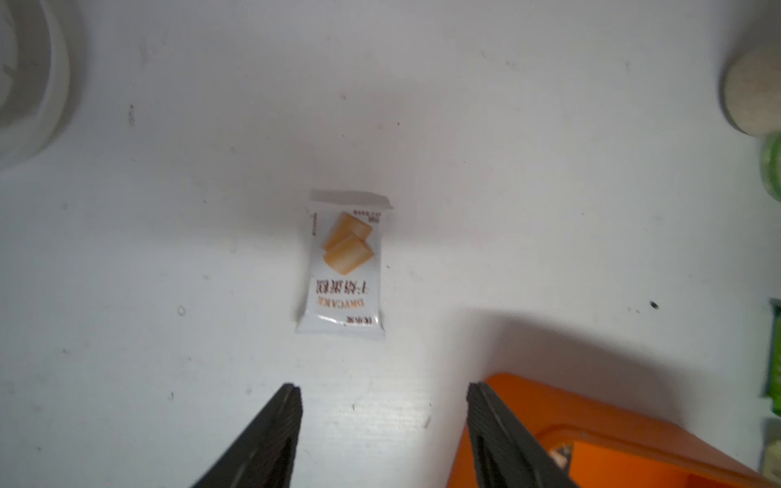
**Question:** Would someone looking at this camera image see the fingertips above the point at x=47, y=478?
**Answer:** yes

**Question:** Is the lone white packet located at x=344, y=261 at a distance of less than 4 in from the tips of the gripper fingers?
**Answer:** yes

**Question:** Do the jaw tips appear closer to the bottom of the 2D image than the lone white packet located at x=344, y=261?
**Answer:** yes

